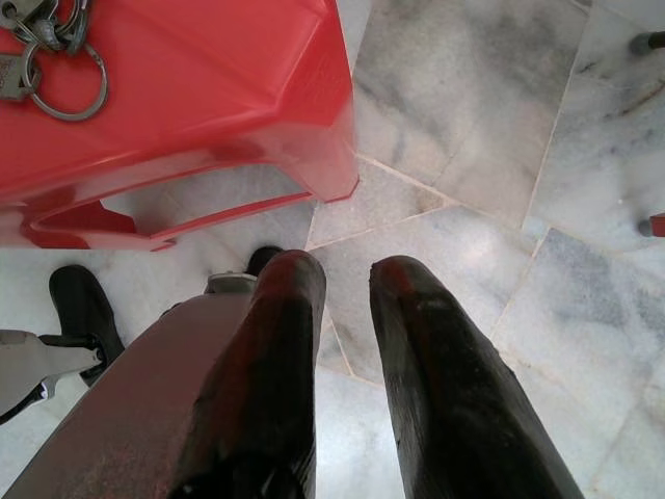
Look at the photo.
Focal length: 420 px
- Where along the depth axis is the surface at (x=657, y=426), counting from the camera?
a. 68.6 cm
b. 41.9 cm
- a.
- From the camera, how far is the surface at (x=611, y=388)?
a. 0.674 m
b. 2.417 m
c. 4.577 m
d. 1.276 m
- a.
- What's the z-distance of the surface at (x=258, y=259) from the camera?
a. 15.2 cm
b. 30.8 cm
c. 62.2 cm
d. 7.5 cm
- c.
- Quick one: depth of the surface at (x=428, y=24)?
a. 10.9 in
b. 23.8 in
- b.
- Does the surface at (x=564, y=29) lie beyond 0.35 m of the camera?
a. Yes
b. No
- a.
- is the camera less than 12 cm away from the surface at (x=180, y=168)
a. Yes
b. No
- b.
